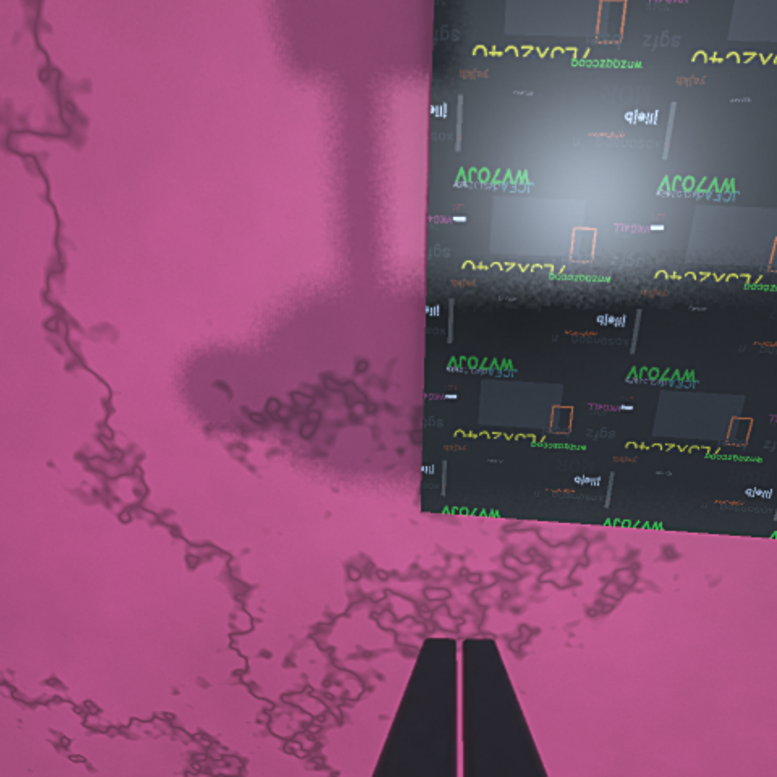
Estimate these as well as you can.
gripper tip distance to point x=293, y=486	5.4 inches.
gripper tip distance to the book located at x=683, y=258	5.3 inches.
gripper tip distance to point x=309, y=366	5.1 inches.
